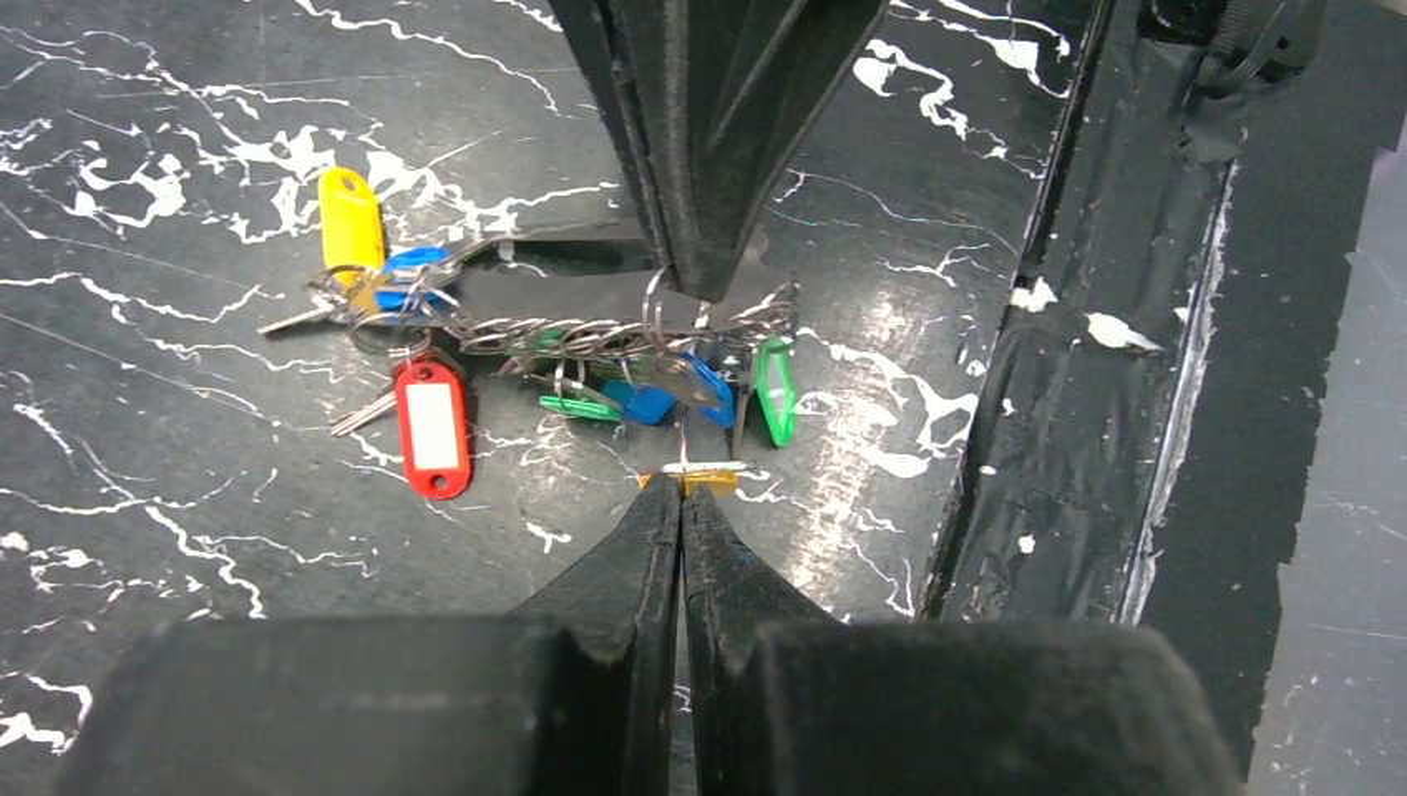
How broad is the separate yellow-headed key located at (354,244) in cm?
It's about 1.9 centimeters across.

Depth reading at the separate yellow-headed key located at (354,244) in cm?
It's 25.5 centimeters away.

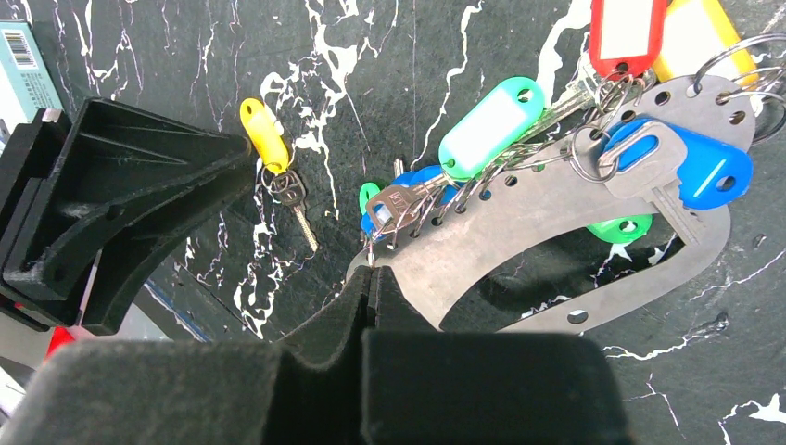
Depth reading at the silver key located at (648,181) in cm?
It's 13.1 centimeters away.

